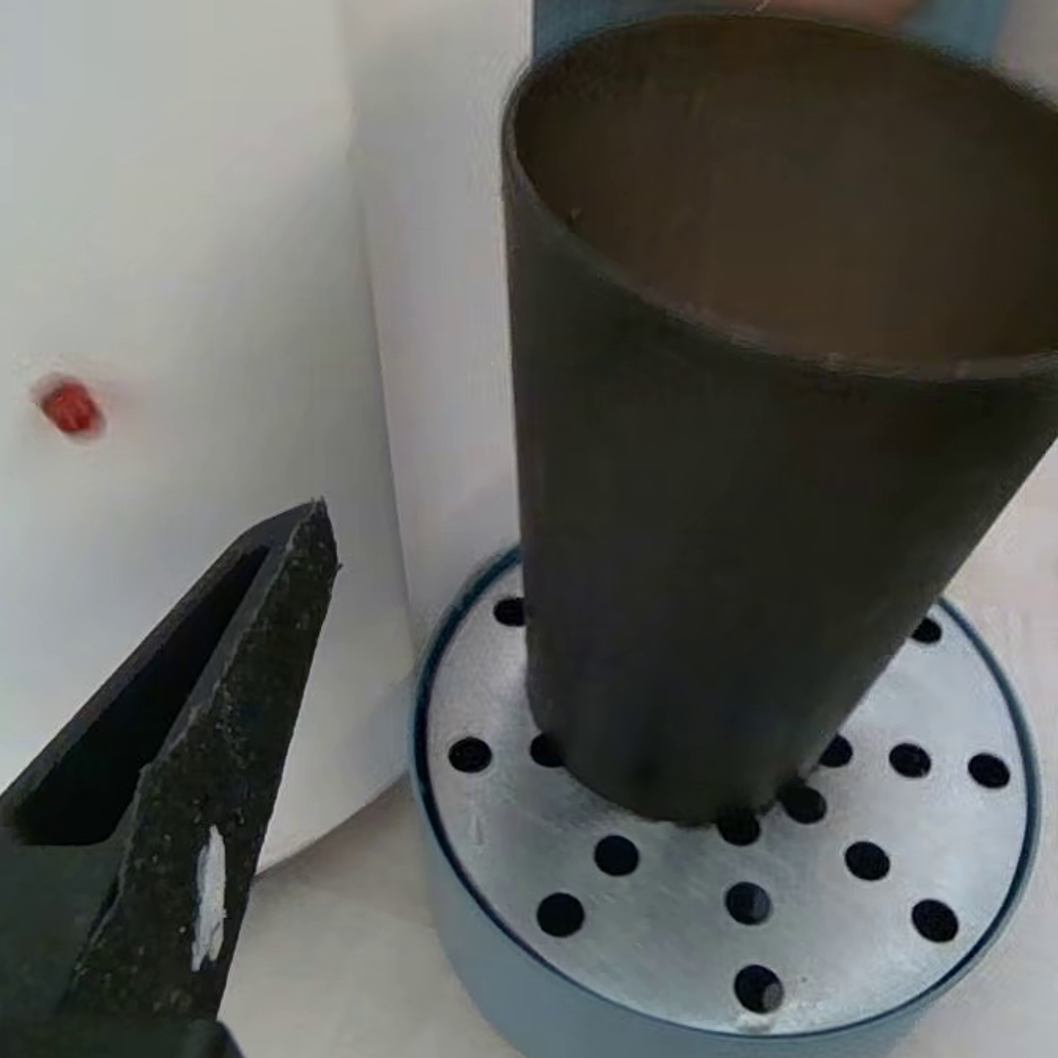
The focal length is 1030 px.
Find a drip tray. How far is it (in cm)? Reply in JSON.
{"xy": [712, 1009], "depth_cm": 16.5}
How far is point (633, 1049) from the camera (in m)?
0.175
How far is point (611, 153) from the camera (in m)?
0.142
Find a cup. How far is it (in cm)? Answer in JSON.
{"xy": [775, 411], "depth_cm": 10.3}
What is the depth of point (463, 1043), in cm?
20.2
